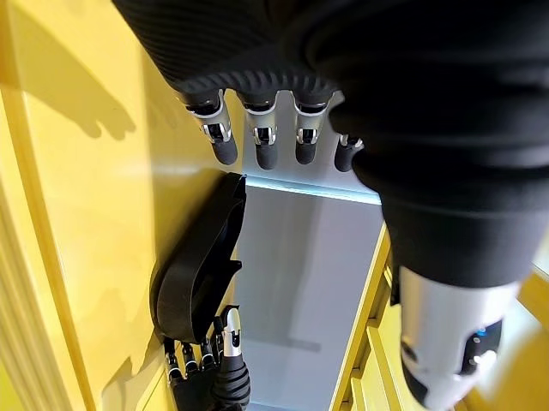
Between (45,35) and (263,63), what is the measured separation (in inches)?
4.03

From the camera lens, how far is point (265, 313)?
936 millimetres

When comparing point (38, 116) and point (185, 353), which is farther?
point (185, 353)

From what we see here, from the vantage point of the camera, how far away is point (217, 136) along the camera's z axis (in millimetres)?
149

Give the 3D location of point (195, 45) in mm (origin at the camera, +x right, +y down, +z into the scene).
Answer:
(-23, -46, 71)

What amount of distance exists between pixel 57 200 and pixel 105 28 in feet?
0.307

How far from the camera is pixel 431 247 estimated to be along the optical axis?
0.055 metres

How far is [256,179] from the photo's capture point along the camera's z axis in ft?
2.538

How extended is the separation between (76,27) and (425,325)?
18.2 centimetres

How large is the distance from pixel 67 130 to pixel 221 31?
0.109 metres

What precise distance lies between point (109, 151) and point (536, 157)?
0.641 ft

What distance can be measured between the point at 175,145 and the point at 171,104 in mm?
40

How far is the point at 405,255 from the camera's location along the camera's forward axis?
0.201 feet

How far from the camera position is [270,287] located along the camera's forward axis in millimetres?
891

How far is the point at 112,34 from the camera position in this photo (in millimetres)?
147

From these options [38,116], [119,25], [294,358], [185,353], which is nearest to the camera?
[38,116]

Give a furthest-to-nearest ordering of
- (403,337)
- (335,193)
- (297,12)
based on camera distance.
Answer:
1. (335,193)
2. (403,337)
3. (297,12)

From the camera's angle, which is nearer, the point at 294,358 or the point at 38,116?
the point at 38,116

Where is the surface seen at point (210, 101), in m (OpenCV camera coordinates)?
(-0.029, -0.049, 0.110)

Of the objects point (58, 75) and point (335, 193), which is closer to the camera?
point (58, 75)

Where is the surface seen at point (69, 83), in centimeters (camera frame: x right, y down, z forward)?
(-9.9, -6.4, 12.5)

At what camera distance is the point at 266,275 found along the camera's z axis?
2.871 ft

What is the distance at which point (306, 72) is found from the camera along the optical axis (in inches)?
2.59
